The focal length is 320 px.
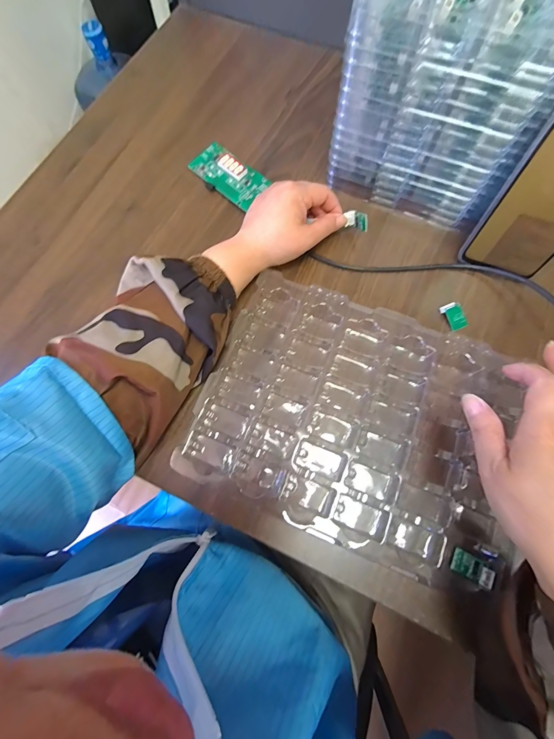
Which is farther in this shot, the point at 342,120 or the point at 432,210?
the point at 432,210

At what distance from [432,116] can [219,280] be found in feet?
0.770

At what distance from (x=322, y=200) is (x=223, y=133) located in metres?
0.186

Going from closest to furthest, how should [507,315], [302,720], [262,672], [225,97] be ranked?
[302,720], [262,672], [507,315], [225,97]

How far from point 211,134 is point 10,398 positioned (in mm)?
378

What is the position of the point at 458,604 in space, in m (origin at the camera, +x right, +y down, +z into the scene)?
(0.142, 0.184, 0.253)

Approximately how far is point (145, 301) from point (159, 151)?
238mm

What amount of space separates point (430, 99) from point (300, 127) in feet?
0.603

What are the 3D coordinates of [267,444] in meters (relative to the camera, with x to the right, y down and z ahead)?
(-0.008, 0.068, 0.293)

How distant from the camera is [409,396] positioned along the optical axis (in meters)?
0.305

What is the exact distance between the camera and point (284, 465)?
0.945 feet

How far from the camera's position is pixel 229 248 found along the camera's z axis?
30.5 centimetres

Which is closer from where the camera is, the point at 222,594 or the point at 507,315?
the point at 222,594

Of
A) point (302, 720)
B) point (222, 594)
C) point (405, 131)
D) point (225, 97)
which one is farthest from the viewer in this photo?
point (225, 97)

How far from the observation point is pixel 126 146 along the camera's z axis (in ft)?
1.308

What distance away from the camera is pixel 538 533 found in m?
0.178

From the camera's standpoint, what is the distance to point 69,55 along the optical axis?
1.016 metres

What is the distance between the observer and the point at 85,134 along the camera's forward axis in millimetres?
408

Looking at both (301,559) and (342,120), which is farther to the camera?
(342,120)

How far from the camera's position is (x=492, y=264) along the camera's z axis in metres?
0.327

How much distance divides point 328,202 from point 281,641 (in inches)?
15.09

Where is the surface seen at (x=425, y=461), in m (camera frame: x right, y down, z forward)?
(0.133, 0.082, 0.289)

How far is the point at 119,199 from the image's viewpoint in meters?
0.378
